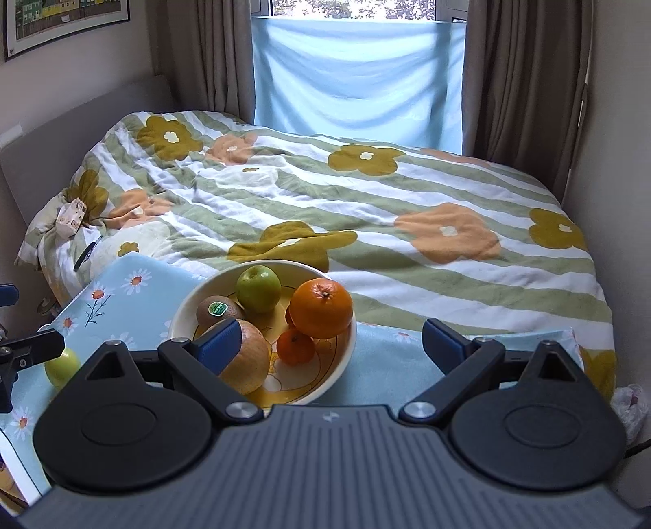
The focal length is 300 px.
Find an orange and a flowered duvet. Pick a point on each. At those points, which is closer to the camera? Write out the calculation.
Orange: at (320, 305), depth ≈ 27.1 cm
Flowered duvet: at (466, 243), depth ≈ 70.6 cm
Compare the depths: 27.1 < 70.6
Answer: orange
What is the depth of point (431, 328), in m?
0.120
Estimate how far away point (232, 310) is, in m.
0.304
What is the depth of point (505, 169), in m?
1.069
